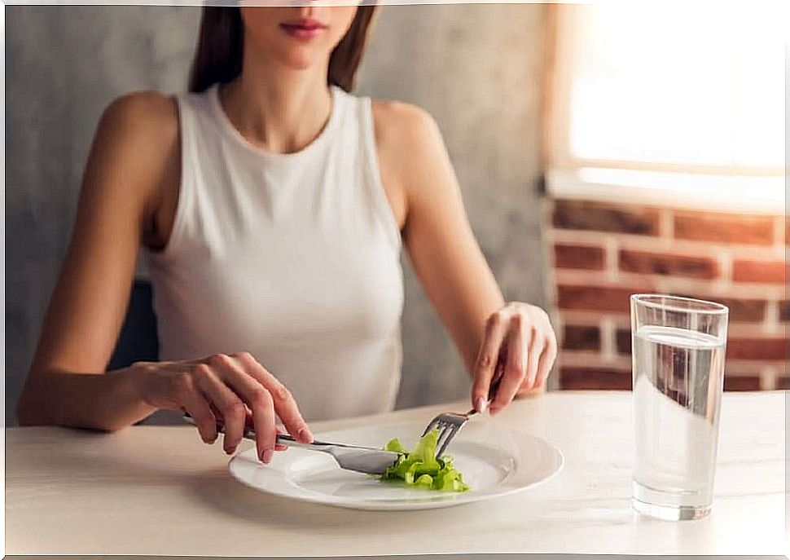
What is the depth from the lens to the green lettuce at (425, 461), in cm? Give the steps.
Edge pixels: (381, 478), (464, 478)
True size across the line of sight ≈ 4.4 cm
Apparent size = 464 − 381 = 83 px
Focal length ≈ 1000 px
Depth = focal length × true size / apparent size = 1000 × 4.4 / 83 = 53.0 cm
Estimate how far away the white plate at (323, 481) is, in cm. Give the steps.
Edge pixels: (228, 462), (564, 462)
True size across the line of sight ≈ 18.1 cm
Apparent size = 564 − 228 = 336 px
Depth = focal length × true size / apparent size = 1000 × 18.1 / 336 = 53.9 cm
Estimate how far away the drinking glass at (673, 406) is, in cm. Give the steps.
Edge pixels: (678, 296), (678, 519)
True size across the line of sight ≈ 11.2 cm
Apparent size = 519 − 296 = 223 px
Depth = focal length × true size / apparent size = 1000 × 11.2 / 223 = 50.2 cm
